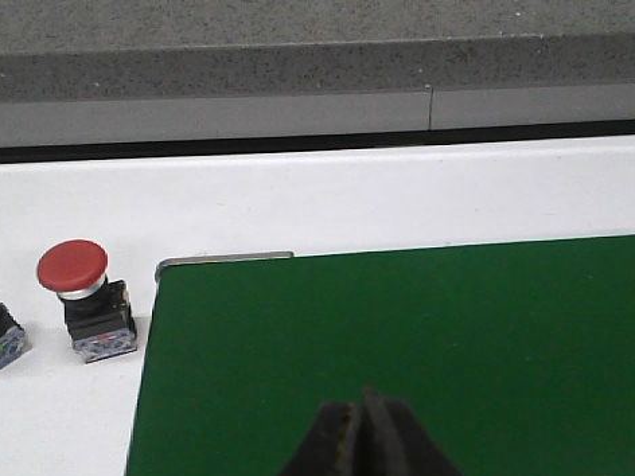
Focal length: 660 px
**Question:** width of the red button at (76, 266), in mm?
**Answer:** approximately 39 millimetres

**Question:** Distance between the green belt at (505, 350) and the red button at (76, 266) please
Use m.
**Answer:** approximately 0.240 metres

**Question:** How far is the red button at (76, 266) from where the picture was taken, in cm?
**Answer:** approximately 37.3 centimetres

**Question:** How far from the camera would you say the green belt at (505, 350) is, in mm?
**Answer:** approximately 336 millimetres

